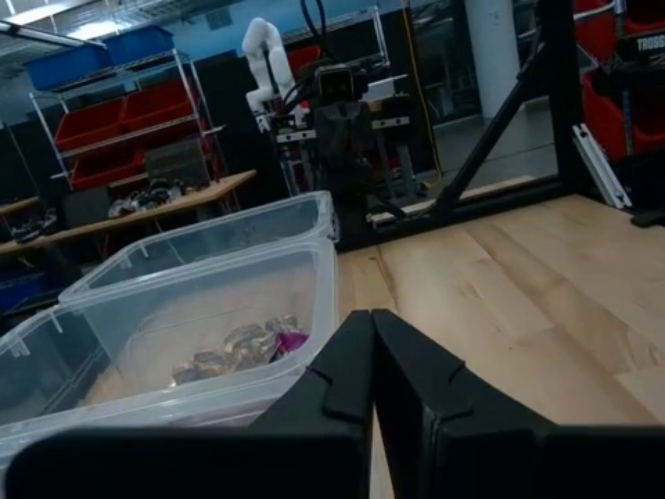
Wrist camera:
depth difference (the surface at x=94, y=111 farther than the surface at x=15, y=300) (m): 0.8
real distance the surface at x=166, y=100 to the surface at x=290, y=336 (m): 3.5
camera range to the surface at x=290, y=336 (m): 0.4
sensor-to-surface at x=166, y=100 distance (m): 3.4
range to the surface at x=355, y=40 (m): 4.1
